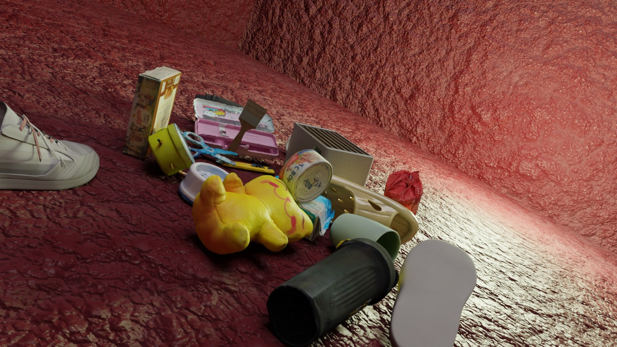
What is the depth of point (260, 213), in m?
0.605
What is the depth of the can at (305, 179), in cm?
74.5
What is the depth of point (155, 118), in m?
0.795
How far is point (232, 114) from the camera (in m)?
1.093
